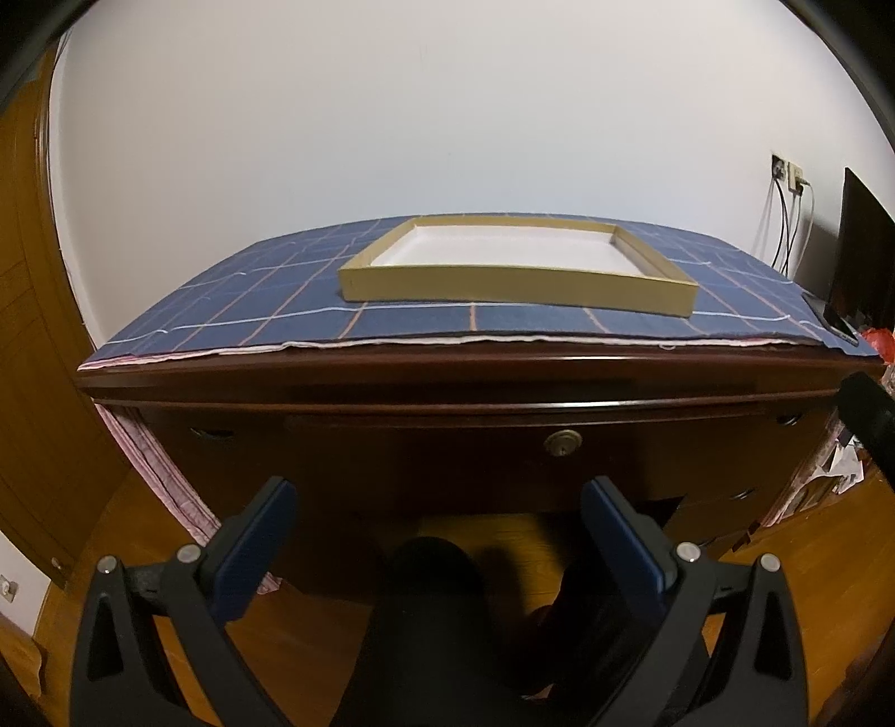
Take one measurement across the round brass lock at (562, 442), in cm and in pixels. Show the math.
Real size ≈ 2.9 cm
Edges: (546, 451), (580, 434)
Size in pixels = √((580 − 546)² + (451 − 434)²) = 38 px
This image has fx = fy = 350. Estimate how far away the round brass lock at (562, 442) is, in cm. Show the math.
Distance = focal length × real size ÷ size in pixels = 350 × 2.9 ÷ 38 = 26.7 cm
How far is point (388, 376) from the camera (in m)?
0.229
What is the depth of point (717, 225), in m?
0.620
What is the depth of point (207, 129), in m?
0.538
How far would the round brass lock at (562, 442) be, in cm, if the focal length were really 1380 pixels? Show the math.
Distance = focal length × real size ÷ size in pixels = 1380 × 2.9 ÷ 38 = 105.3 cm
